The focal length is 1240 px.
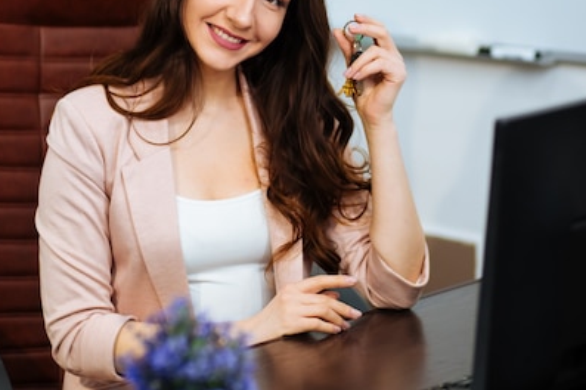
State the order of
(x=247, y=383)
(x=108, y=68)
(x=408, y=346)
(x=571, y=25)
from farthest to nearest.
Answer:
(x=571, y=25) > (x=108, y=68) > (x=408, y=346) > (x=247, y=383)

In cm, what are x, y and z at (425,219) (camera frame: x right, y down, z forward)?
(34, 6, 324)

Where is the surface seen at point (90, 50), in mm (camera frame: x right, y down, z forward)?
(-341, -243, 2066)

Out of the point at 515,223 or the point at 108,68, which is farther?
the point at 108,68

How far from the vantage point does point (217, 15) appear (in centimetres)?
182

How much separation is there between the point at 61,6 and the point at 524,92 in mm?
1305

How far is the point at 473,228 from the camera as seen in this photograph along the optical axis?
10.2 ft

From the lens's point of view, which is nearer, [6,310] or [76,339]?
[76,339]

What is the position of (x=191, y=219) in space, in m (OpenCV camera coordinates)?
(-0.15, 0.04, 1.83)

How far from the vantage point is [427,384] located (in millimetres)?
1470

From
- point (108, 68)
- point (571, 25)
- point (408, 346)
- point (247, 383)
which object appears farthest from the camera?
point (571, 25)

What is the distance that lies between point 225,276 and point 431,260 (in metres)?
1.42

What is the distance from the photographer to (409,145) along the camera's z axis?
128 inches

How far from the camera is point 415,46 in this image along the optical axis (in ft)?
10.2

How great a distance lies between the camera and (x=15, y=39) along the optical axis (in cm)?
200

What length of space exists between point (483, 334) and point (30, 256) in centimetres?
105

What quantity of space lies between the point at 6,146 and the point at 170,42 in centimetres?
34

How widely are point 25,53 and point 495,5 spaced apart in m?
1.34

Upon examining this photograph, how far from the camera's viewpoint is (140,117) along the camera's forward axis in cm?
183

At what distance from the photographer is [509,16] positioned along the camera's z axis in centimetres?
293

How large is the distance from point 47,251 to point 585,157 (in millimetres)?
800

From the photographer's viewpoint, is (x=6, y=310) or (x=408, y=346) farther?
(x=6, y=310)

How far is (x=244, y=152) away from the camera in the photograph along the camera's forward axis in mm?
1928
